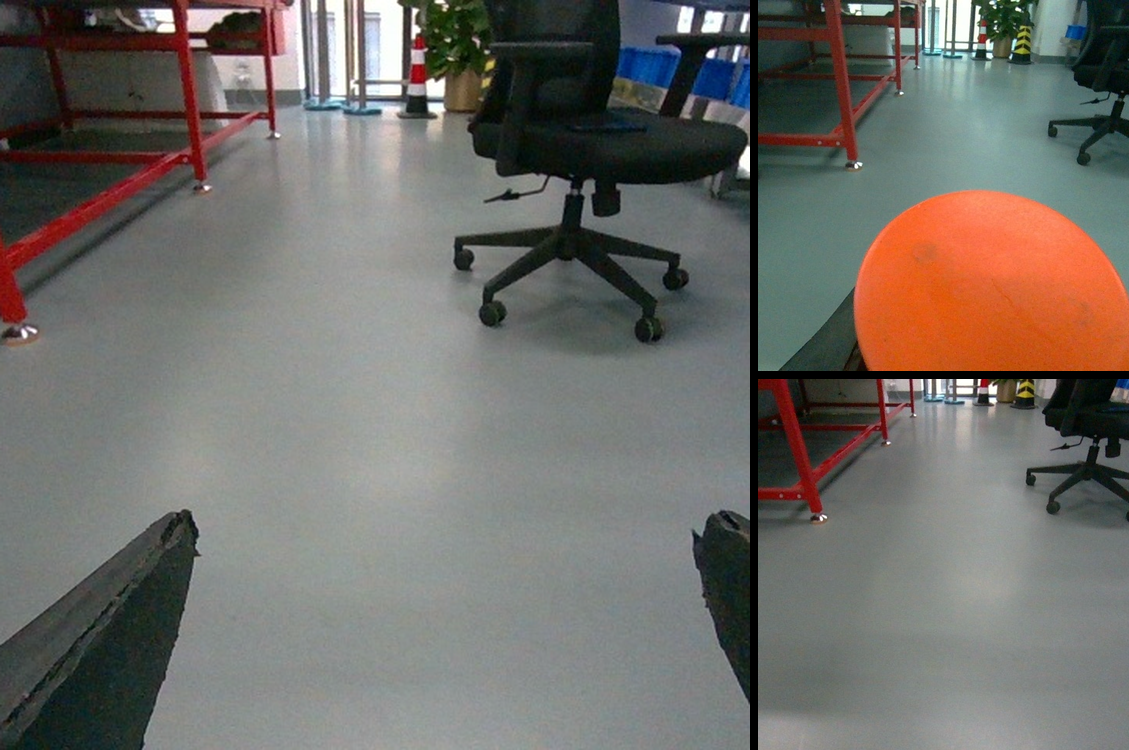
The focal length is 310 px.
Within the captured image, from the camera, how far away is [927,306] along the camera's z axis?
63 millimetres

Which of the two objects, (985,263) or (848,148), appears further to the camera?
(848,148)

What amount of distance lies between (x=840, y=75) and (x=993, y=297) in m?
1.279

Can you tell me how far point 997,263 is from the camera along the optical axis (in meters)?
0.065

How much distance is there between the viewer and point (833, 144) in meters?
1.344

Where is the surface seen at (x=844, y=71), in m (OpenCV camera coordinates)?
(-0.380, -0.436, 1.185)

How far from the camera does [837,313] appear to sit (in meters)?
0.077

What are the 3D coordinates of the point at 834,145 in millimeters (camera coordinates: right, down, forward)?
(-477, -173, 1345)

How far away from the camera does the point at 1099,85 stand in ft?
4.688

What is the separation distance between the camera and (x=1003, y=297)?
63mm

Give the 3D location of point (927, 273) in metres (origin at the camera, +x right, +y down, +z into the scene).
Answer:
(-0.004, 0.019, 0.066)

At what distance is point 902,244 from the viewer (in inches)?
2.72

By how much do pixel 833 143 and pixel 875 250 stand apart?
1367 millimetres

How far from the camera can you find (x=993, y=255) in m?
0.066

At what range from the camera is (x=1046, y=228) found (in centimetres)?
6.7

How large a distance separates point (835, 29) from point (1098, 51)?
1223 mm
